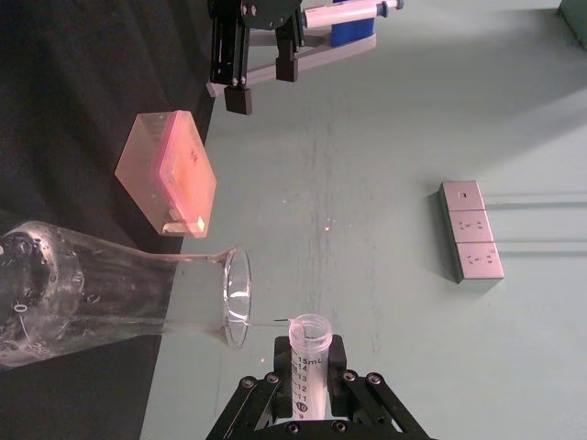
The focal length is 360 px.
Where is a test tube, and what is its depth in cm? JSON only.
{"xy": [307, 360], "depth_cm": 14.3}
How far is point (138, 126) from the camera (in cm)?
35.2
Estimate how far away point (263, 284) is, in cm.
81.6
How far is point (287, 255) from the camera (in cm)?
84.9
